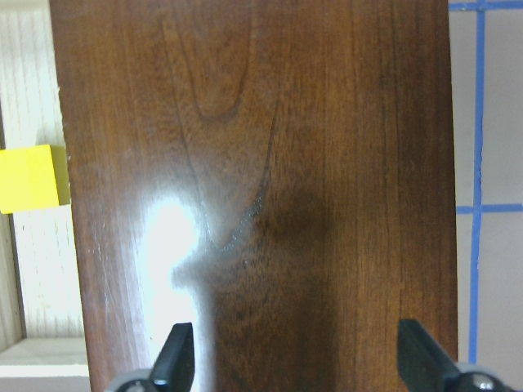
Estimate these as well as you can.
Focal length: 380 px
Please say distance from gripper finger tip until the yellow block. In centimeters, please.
About 24.9 cm.
